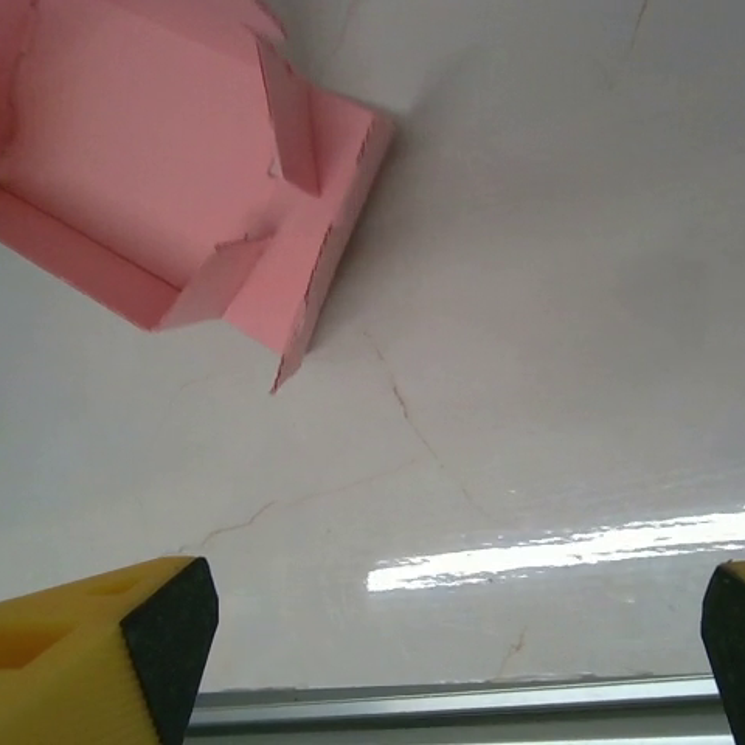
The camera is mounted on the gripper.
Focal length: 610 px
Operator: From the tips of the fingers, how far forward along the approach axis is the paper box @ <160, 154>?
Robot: 20.0 cm in the pointing direction.
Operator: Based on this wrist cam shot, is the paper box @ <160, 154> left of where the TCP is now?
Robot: Yes.
